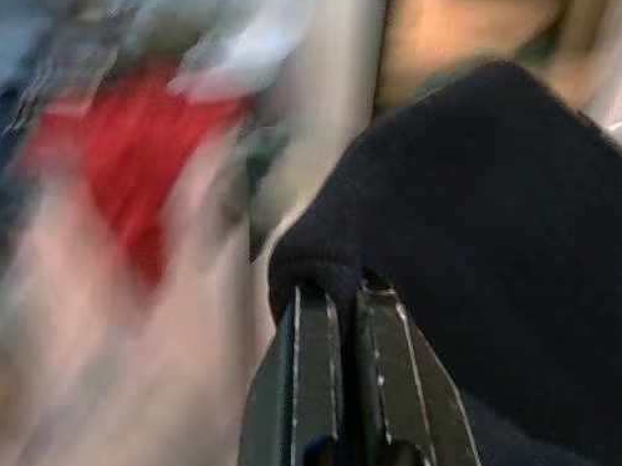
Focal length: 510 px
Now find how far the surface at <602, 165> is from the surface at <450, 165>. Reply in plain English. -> About 1.9 inches apart.
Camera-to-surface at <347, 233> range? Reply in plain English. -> Estimated at 3.7 inches.
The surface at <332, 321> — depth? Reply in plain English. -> About 3.1 inches.
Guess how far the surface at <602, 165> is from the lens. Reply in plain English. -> Around 5.4 inches.
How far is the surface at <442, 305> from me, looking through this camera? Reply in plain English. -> Roughly 4.4 inches.
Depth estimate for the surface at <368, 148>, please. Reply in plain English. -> Estimated at 4.6 inches.
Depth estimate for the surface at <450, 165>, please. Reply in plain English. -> About 4.8 inches.
